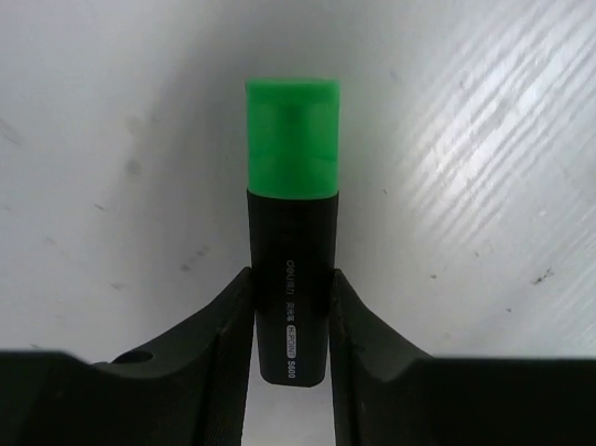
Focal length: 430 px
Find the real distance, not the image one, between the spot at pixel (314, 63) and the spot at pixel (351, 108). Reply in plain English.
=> The distance separating the spot at pixel (314, 63) and the spot at pixel (351, 108) is roughly 0.7 in.
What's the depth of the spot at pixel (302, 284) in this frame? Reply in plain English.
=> The spot at pixel (302, 284) sits 5.2 in from the camera.
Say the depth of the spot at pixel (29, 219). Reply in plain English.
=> The z-distance from the camera to the spot at pixel (29, 219) is 6.9 in.
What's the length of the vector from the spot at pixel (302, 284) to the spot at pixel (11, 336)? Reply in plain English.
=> The spot at pixel (302, 284) and the spot at pixel (11, 336) sit about 5.8 in from each other.
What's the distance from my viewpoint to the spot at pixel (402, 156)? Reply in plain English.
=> The spot at pixel (402, 156) appears at a camera distance of 5.5 in.
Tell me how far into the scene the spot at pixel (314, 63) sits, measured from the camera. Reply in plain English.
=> The spot at pixel (314, 63) lies at roughly 5.4 in from the camera.
